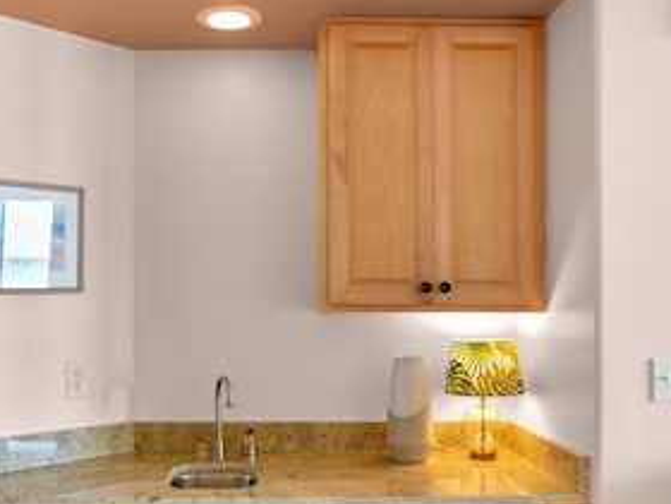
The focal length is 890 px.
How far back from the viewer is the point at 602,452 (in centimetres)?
231

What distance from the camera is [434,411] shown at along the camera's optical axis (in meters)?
3.04

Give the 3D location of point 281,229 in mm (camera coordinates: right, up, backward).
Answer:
(-189, 74, -3083)

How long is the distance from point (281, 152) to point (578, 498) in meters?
1.51

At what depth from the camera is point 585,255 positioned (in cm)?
243

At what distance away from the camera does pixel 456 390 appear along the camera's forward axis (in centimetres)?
277

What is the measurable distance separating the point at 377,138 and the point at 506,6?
1.70 ft

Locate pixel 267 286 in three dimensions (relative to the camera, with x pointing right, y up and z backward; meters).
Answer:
(-0.24, -0.12, -3.06)

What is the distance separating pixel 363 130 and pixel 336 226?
0.97 ft

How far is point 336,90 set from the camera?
2724 mm

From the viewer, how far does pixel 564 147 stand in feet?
8.56

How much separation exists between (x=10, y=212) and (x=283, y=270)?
36.2 inches

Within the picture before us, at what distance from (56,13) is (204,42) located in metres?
0.51

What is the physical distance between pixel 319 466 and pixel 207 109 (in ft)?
4.17

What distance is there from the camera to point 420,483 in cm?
247

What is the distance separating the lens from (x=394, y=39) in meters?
2.75

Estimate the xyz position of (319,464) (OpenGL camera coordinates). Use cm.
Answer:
(-5, -68, -281)

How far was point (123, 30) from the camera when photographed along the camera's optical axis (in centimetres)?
286
